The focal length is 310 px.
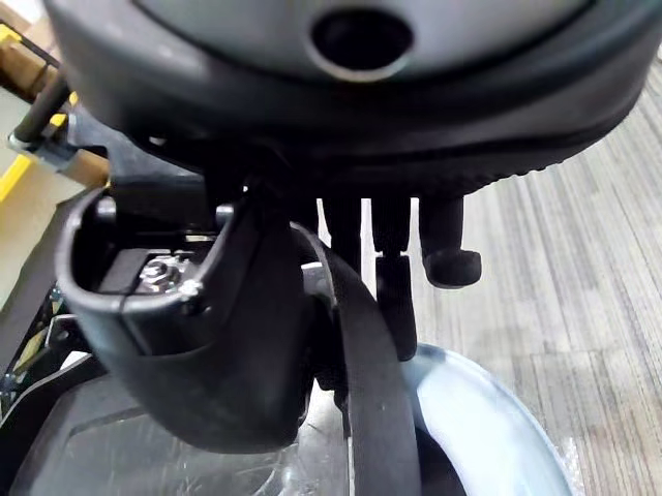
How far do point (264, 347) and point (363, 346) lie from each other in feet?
0.083

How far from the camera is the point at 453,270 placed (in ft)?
0.407

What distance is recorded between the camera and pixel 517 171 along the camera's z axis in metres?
0.065

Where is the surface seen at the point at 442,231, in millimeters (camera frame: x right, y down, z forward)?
(40, -8, 121)

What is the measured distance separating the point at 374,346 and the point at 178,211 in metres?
0.054

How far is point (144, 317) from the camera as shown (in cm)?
4.7

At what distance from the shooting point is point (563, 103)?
50 mm

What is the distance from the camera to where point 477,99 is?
0.048 metres

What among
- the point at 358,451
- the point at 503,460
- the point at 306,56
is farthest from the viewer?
the point at 503,460

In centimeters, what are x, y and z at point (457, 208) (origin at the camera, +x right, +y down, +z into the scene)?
(4.4, -1.6, 11.4)

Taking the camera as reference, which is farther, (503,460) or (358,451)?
(503,460)

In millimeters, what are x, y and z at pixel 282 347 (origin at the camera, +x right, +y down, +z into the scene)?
(-13, 22, 71)

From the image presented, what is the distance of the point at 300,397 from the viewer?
8.1cm

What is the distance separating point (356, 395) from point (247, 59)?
0.067 m

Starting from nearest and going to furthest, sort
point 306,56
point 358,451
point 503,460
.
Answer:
point 306,56 < point 358,451 < point 503,460

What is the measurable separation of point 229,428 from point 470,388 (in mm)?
99

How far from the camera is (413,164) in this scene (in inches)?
2.42

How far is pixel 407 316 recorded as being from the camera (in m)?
0.124

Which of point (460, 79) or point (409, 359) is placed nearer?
point (460, 79)

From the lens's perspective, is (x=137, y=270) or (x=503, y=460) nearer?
(x=137, y=270)

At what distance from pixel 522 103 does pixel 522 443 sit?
0.121 metres

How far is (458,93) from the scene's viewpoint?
0.155ft

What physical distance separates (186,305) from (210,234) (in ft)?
0.058
